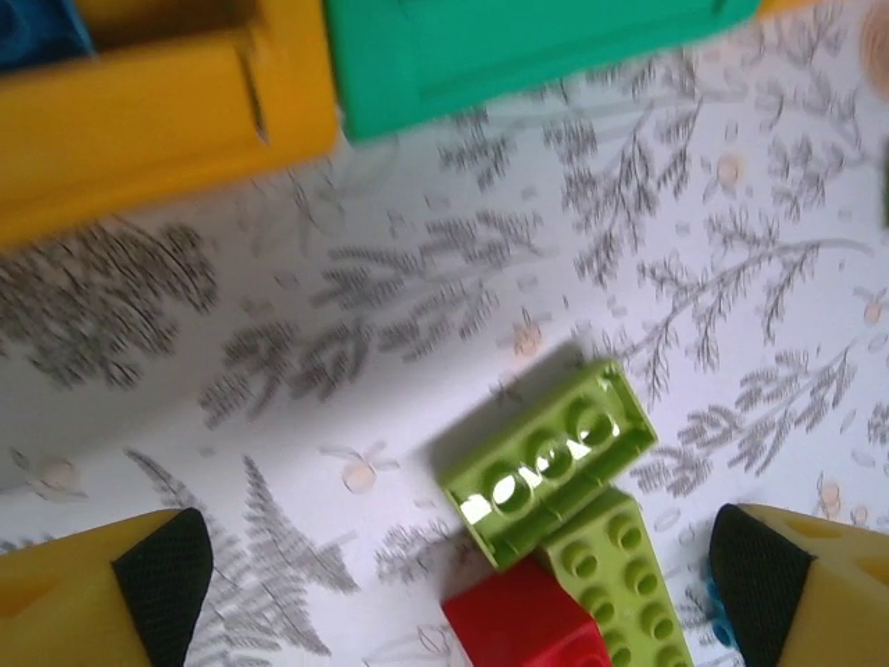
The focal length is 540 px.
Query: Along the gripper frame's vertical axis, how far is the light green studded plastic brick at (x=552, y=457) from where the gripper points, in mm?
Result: Down: 33 millimeters
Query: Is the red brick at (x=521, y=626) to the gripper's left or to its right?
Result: Right
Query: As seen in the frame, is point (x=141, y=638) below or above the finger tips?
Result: Below
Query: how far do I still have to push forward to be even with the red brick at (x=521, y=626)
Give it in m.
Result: Approx. 0.025 meters
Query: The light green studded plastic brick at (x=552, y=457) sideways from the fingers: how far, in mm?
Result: Right: 29 millimeters
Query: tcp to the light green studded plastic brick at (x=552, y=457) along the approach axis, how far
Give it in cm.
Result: Approx. 6.2 centimeters
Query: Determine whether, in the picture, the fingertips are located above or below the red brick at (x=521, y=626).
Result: Above
